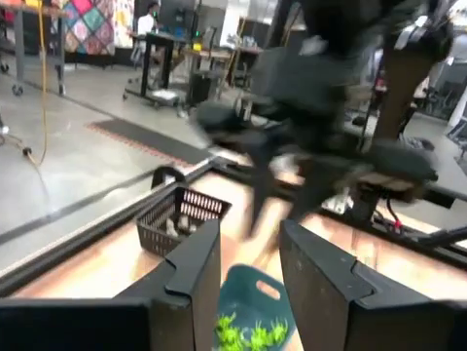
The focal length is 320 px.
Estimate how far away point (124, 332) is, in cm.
3.5
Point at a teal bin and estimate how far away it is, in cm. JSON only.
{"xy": [244, 301], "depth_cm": 41.1}
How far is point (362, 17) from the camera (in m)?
0.22
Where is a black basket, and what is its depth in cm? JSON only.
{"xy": [186, 203], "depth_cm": 58.5}
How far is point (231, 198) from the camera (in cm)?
69.4
